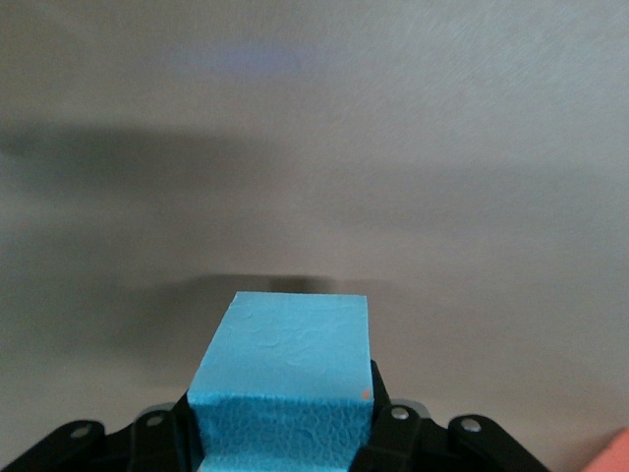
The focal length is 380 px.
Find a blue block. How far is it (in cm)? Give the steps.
Pixel: (280, 395)
Edges: (193, 382), (371, 382)
Size in the image = 371 - 193 = 178 px
True size: about 5.9 cm
Depth = focal length * true size / size in the image = 380 * 5.9 / 178 = 12.6 cm
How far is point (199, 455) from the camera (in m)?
0.123
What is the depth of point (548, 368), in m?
0.226
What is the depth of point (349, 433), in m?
0.121
